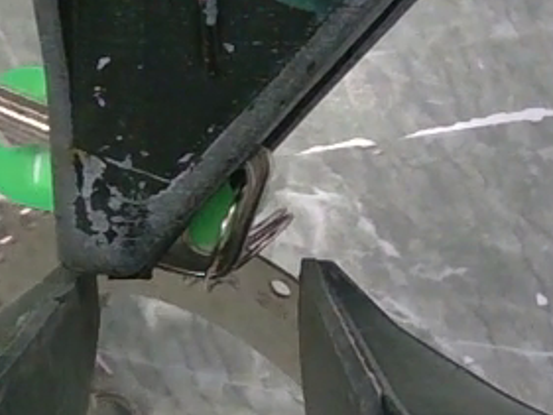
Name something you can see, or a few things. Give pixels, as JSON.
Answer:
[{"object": "ring", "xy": [258, 288]}]

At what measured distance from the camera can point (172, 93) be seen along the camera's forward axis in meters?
0.116

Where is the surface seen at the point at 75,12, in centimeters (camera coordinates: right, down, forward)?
(-2.8, -2.7, 11.5)

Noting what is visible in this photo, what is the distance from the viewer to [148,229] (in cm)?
12.0

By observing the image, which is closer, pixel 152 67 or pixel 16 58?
pixel 152 67

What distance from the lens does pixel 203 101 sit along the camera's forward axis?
0.378 feet

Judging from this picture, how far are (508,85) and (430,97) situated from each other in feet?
0.107

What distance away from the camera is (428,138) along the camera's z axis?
0.320 meters

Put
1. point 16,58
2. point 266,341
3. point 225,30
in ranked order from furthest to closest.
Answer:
point 16,58 → point 266,341 → point 225,30

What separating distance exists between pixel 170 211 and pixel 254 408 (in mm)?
171

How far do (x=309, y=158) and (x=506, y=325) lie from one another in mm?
89

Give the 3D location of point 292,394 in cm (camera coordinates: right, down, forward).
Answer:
(0.5, 6.0, 28.1)

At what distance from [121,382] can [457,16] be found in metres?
0.192

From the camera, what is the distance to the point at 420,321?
0.295 m

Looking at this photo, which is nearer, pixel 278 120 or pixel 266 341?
pixel 278 120

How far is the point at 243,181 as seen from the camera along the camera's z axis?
0.408ft

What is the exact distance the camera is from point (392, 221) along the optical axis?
30.6 cm

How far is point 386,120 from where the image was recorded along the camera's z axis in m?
0.320
